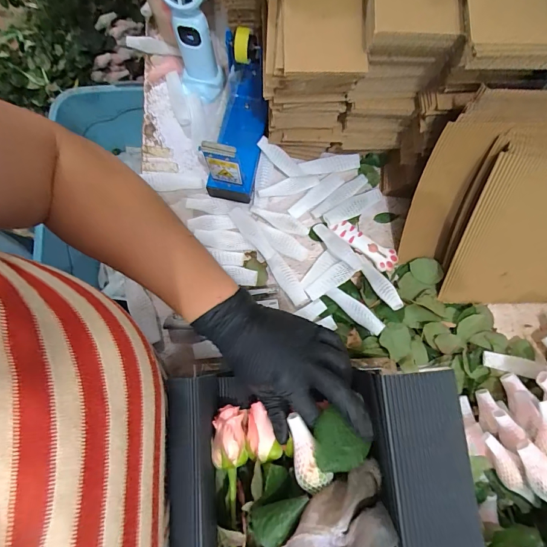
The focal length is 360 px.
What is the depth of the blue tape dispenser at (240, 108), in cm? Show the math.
Opposite edges: (249, 30), (214, 197)
Physical span ≈ 22.4 cm
Span in pixels = √((249 − 214)² + (197 − 30)²) = 171 px
Distance = focal length × physical span ÷ span in pixels = 360 × 22.4 ÷ 171 = 47.2 cm
